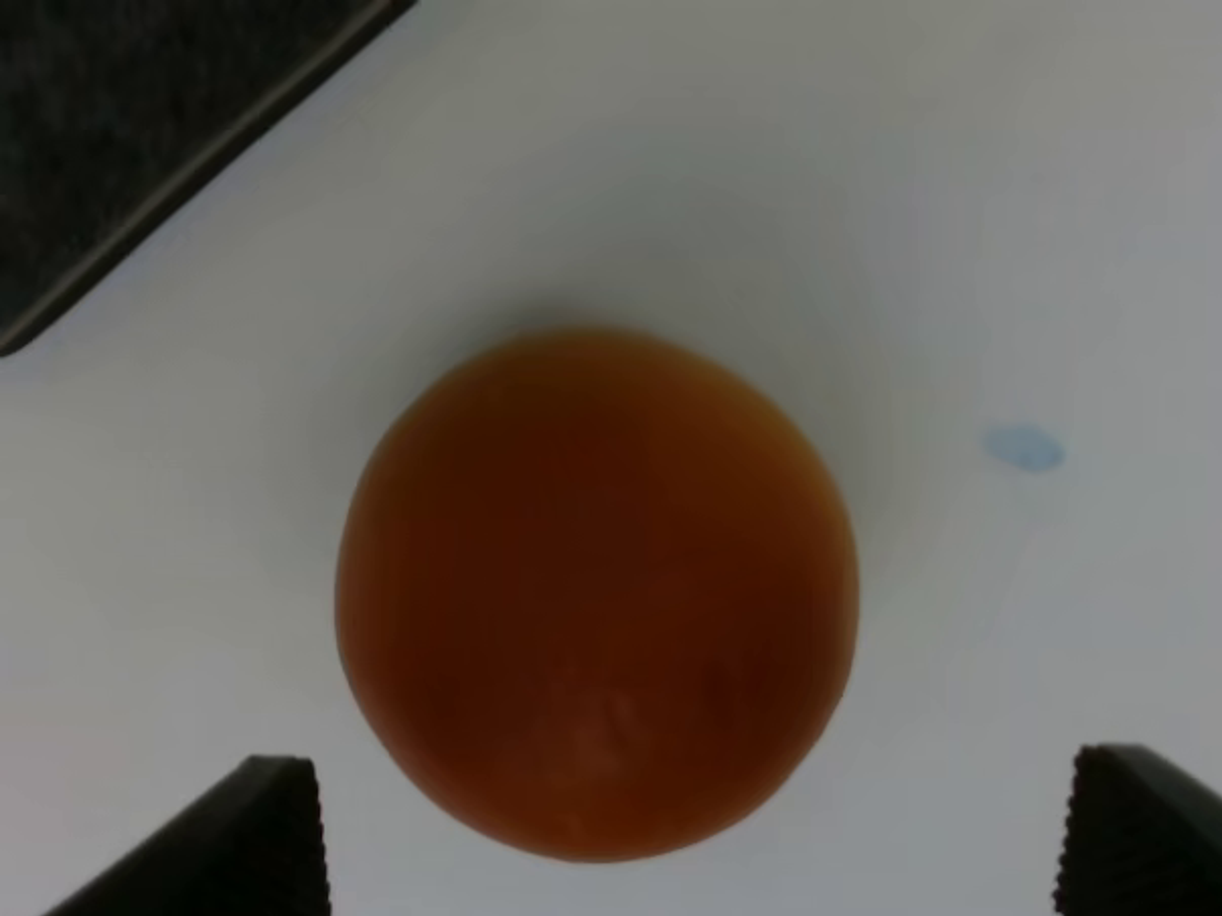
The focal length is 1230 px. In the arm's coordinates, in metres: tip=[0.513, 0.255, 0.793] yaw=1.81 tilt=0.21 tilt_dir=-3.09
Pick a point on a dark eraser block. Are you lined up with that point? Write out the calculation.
Dark eraser block: pixel (132, 100)
Spot straight below the gripper: (691, 788)
Gap right in the picture ≈ -0.059 m
Gap up in the picture ≈ 0.071 m
Picture right, in the arm's axes = (cos(yaw), sin(yaw)) = (cos(1.81), sin(1.81)) = (-0.237, 0.972)
Picture up, in the arm's axes = (-sin(yaw), cos(yaw)) = (-0.972, -0.237)
Move = gap right × picture right + gap up × picture up = -0.059 × (-0.237, 0.972) + 0.071 × (-0.972, -0.237) = (-0.055, -0.074) m
Target = tip + move = (0.513, 0.255) + (-0.055, -0.074) = (0.458, 0.181) m
Length of the move = √((-0.055)² + (-0.074)²) = 0.092 m
Lined up (within 0.02 m)? 0.092 ≥ 0.02, so no
